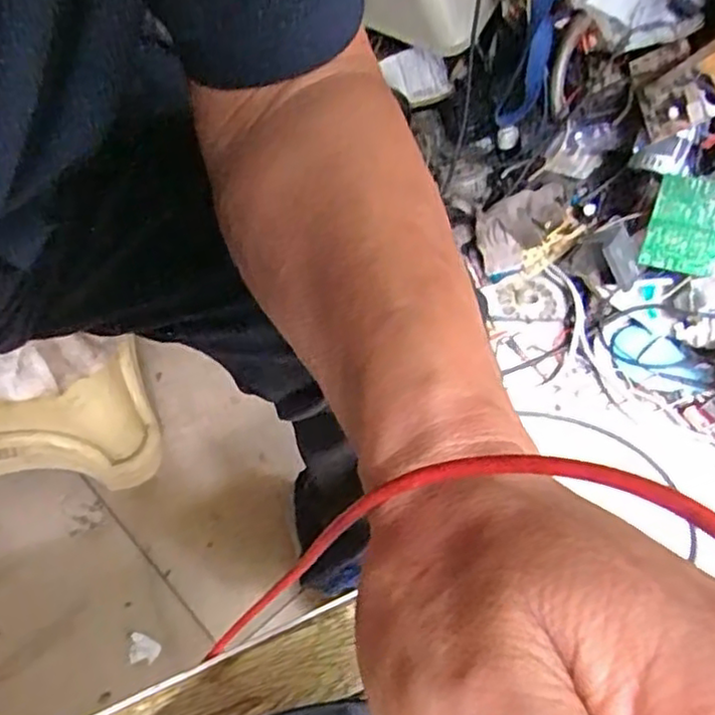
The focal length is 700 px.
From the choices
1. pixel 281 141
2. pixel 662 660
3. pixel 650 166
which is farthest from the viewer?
pixel 650 166

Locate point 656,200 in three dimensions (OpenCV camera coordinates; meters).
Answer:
(0.397, -0.207, 0.931)

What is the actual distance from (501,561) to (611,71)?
1030 millimetres

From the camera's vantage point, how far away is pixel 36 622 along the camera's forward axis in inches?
28.86

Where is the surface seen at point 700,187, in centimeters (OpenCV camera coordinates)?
(45.5, -22.3, 93.0)

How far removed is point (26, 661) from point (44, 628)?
36 mm

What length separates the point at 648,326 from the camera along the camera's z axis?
3.200ft

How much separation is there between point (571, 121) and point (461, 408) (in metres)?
0.96

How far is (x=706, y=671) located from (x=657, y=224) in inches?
36.78

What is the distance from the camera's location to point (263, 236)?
0.28 metres

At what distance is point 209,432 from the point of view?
2.948ft

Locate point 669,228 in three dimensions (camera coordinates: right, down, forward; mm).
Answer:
(413, -169, 926)

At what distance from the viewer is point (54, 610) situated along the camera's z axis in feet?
2.43

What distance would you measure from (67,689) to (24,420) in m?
0.28

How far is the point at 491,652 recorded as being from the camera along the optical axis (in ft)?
0.33

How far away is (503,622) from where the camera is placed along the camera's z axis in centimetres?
10.3

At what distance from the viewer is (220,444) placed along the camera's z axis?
89.1 cm

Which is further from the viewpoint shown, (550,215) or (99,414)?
(550,215)

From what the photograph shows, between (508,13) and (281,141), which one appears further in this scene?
(508,13)

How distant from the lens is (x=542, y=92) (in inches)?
39.73

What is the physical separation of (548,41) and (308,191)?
822 mm

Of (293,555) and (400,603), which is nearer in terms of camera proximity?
(400,603)

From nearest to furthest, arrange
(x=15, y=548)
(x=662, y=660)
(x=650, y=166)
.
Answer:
(x=662, y=660) < (x=15, y=548) < (x=650, y=166)
